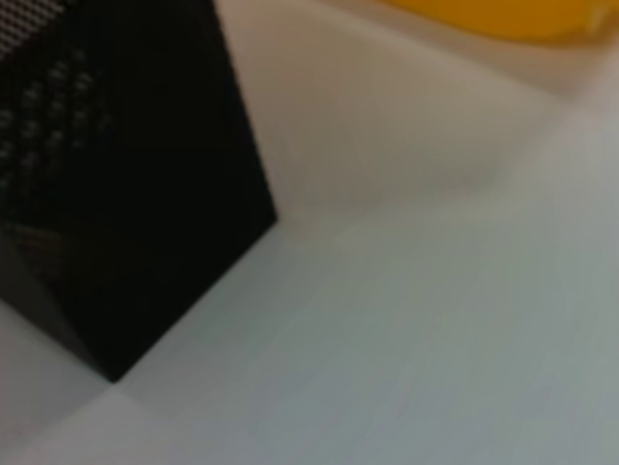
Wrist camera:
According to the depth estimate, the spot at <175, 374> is 29 centimetres from the camera.
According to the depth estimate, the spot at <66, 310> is 26 centimetres from the camera.
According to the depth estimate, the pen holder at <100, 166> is 25 centimetres from the camera.
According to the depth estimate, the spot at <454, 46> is 35 centimetres from the camera.
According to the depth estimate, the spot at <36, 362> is 30 centimetres from the camera.
